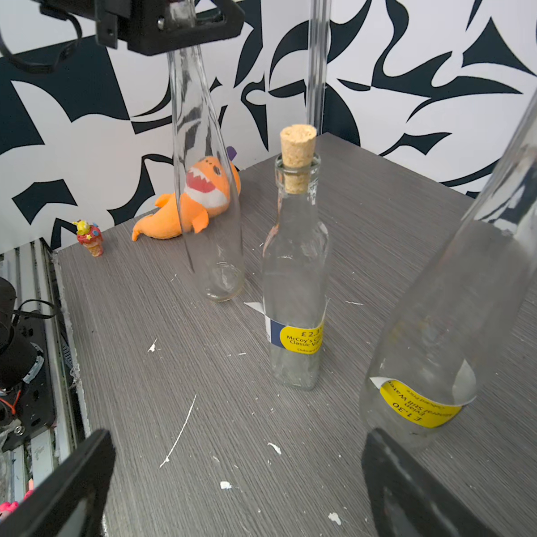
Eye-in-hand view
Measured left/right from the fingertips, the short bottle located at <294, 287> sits 39 millimeters to the right.
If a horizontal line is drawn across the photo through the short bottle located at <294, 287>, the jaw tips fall below it.
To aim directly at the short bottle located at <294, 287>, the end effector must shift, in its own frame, down.
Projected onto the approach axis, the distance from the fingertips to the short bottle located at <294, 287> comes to 148 millimeters.
